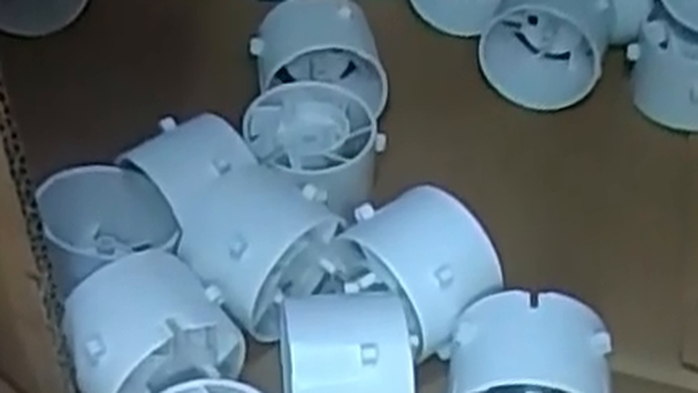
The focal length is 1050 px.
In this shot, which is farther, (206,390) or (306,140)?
(306,140)

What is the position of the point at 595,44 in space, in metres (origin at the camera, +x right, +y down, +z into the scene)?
(0.098, -0.060, 0.424)

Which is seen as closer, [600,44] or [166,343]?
[166,343]

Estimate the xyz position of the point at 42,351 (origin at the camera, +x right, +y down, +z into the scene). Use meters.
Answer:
(-0.087, 0.044, 0.298)

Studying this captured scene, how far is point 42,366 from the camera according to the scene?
12.07 inches

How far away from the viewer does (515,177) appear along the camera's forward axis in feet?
1.82

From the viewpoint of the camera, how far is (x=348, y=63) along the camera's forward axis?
1.392 feet

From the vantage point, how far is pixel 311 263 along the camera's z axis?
0.35 meters

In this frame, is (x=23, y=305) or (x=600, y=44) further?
(x=600, y=44)

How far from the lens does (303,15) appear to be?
392 millimetres

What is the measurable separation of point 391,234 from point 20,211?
122 millimetres

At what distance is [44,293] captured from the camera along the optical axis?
0.28 meters

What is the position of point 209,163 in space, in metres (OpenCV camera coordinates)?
(-0.046, -0.011, 0.348)

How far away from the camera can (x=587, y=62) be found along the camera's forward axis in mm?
441

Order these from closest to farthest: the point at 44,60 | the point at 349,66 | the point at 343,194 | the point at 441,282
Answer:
the point at 441,282 → the point at 343,194 → the point at 349,66 → the point at 44,60

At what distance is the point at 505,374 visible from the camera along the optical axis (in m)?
0.29

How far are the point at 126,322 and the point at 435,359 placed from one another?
0.10m

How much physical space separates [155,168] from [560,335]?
0.480ft

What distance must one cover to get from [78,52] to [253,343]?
18.9 centimetres

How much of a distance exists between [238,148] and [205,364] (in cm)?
7.5

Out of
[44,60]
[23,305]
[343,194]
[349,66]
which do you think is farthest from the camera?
[44,60]

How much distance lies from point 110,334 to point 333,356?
6.5 centimetres

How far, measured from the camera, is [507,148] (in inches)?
21.18
